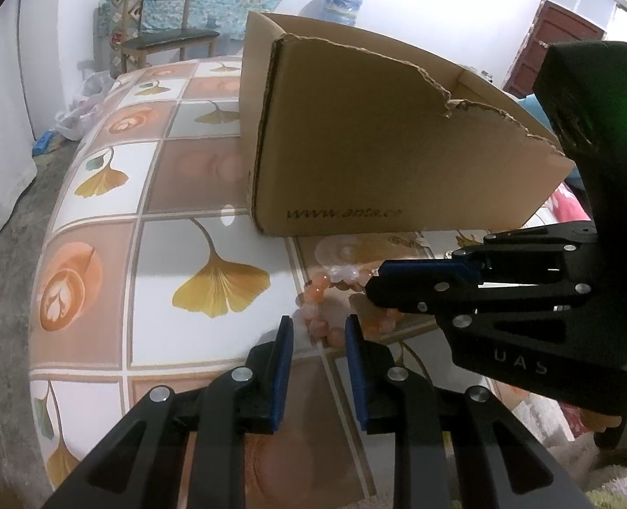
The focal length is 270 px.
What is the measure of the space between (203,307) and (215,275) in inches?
0.74

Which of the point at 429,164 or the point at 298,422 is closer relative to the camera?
the point at 298,422

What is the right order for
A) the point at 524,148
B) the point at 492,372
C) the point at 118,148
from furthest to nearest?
1. the point at 118,148
2. the point at 524,148
3. the point at 492,372

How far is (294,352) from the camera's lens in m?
0.12

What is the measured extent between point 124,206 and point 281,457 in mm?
164

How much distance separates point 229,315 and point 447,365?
0.379 feet

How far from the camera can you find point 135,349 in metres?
0.10

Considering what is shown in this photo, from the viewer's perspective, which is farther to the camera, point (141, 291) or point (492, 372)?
point (141, 291)

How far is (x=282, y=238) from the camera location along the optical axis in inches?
6.09

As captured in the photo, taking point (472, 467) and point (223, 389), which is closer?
point (472, 467)

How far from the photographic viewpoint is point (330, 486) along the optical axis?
0.268 ft

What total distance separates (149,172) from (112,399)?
5.88 inches

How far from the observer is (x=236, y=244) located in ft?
0.48

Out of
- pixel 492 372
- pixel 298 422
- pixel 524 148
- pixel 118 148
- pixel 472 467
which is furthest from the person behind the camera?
pixel 118 148

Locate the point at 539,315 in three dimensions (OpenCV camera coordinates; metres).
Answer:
(0.071, 0.019, 0.063)

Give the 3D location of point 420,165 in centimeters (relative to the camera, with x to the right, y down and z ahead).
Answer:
(5.5, -4.6, 12.8)

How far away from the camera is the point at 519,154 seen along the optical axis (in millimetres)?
132

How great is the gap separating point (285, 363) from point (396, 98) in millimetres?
110

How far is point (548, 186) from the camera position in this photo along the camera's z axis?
173 millimetres

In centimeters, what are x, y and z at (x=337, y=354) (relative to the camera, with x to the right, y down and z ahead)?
(1.1, 4.6, 12.0)

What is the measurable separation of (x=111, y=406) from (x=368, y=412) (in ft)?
0.34

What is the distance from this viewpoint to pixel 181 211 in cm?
15.0

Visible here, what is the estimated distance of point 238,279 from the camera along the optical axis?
13.3cm
